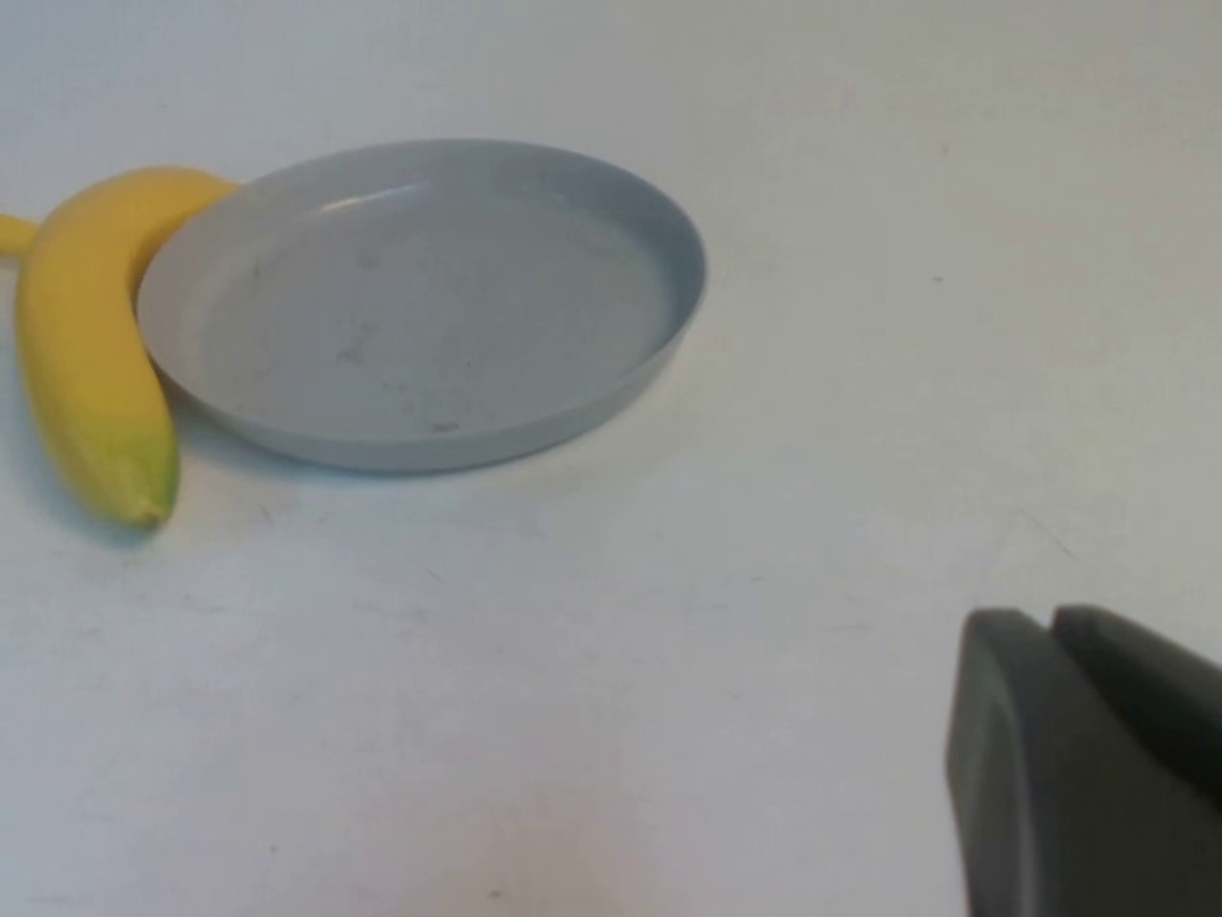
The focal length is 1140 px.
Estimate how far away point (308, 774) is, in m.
0.243
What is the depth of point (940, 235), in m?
0.408
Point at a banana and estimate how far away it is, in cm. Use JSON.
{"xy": [96, 392], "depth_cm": 29.6}
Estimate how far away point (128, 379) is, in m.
0.302
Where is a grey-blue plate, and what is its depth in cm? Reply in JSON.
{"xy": [434, 304], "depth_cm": 36.6}
